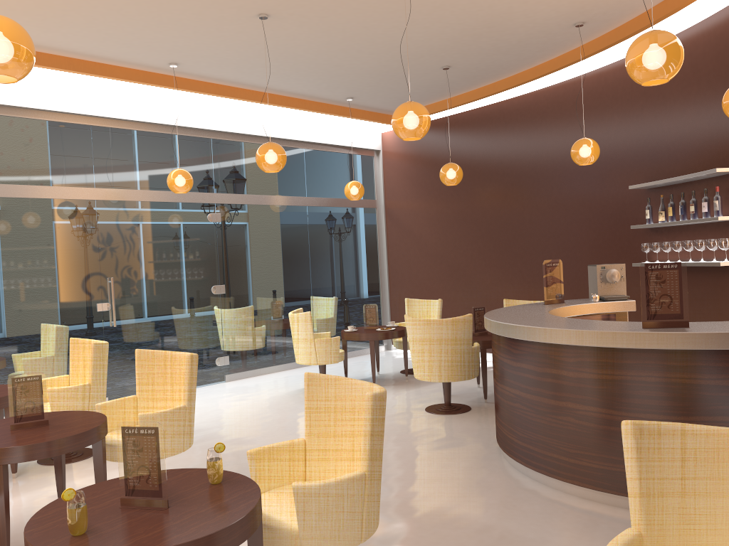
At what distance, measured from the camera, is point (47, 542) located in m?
2.18

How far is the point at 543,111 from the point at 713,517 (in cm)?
724

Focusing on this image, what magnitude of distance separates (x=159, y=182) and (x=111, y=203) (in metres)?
0.70

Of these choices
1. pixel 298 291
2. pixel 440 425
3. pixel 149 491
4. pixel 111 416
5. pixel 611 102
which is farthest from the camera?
pixel 298 291

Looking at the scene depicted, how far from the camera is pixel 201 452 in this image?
550cm

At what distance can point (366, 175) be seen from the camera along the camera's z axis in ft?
35.6

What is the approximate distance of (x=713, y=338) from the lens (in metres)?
3.51

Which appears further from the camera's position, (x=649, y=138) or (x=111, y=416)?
(x=649, y=138)

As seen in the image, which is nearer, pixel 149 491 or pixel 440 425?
pixel 149 491

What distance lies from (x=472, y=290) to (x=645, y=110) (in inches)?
145

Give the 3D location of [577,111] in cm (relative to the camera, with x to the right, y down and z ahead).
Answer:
(272, -206, 807)

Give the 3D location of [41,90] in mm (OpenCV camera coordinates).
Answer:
(-3651, -2065, 7140)

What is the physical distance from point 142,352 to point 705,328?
3834 millimetres

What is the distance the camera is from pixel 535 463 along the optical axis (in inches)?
171

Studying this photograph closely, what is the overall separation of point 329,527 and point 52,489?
307 cm

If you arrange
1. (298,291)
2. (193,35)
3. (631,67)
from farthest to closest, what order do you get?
(298,291)
(193,35)
(631,67)

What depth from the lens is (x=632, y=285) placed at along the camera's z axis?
7434mm

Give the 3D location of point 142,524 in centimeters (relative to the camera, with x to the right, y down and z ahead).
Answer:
(-81, 92, 230)

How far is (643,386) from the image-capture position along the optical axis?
3724 millimetres

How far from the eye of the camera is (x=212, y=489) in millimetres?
2626

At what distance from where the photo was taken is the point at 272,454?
3.23m

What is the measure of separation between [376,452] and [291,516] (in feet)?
1.58

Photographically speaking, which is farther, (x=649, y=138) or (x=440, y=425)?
(x=649, y=138)
